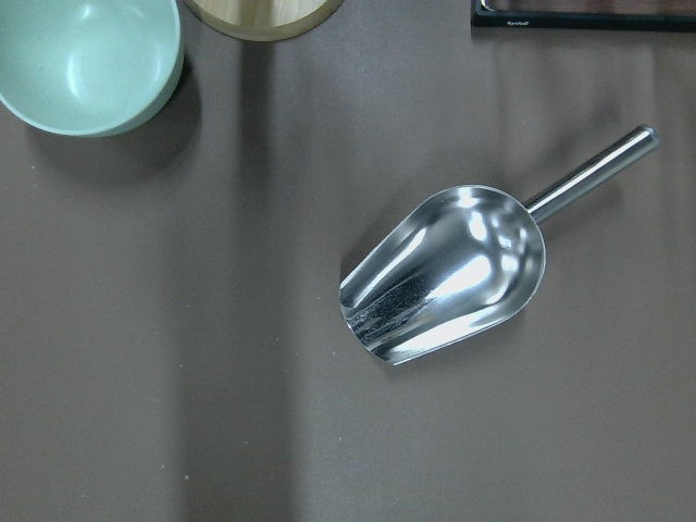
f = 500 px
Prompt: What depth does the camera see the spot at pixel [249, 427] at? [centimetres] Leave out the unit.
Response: 37.4

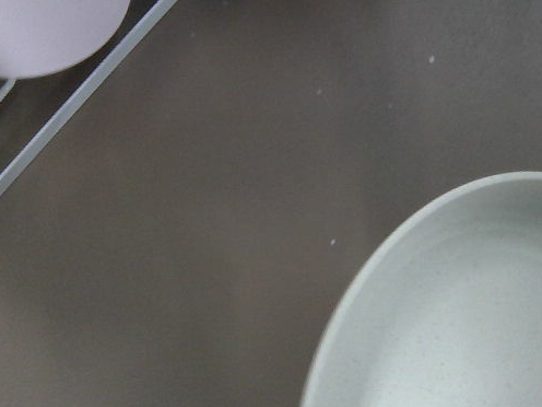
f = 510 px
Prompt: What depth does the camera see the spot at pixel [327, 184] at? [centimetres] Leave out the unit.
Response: 24.5

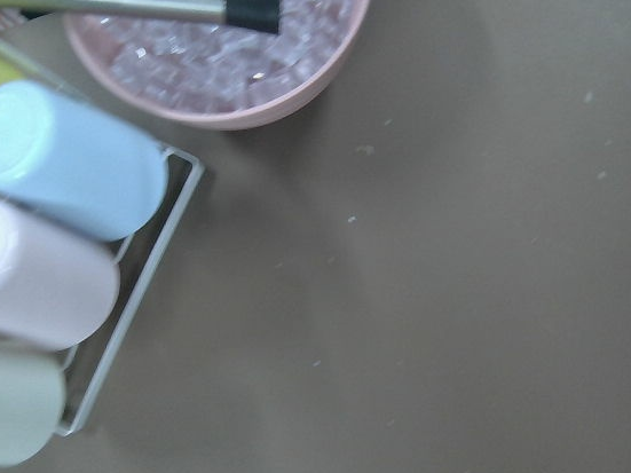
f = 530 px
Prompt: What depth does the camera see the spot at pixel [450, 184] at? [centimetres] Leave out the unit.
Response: 39.0

